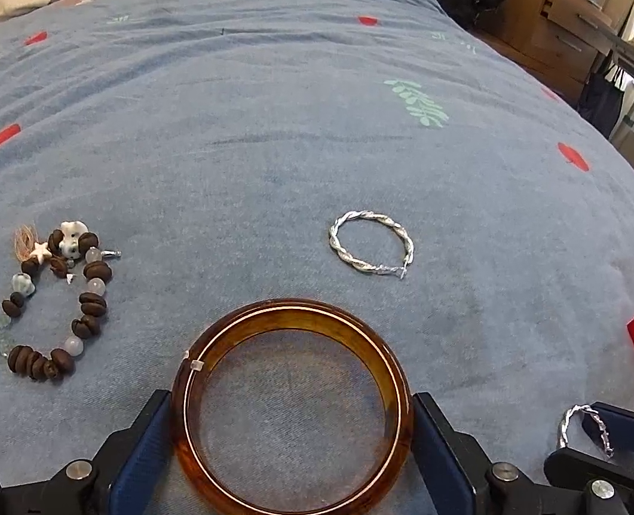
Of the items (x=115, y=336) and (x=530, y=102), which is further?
(x=530, y=102)

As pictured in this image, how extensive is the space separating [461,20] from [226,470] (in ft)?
5.23

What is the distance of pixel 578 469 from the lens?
0.10 meters

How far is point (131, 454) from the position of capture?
2.70 inches

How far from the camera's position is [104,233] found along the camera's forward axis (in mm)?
150

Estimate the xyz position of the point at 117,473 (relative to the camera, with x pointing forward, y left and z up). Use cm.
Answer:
(6.1, 4.3, -4.6)

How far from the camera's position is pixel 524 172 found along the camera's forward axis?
266 millimetres

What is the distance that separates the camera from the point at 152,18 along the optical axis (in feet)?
1.32

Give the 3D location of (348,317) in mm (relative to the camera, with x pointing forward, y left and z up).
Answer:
(122, -11, -20)

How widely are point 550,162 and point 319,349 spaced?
0.32 meters

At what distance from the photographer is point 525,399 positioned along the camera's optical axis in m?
0.13

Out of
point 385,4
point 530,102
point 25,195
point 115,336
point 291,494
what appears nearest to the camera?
point 291,494

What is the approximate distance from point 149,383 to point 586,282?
24.8 cm

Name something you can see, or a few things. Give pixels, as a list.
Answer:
- amber bangle (289, 417)
- brown beaded bracelet (56, 303)

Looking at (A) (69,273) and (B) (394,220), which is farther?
(B) (394,220)

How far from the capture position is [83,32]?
1.198 feet

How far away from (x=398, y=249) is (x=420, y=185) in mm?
61

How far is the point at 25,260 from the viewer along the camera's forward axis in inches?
5.00
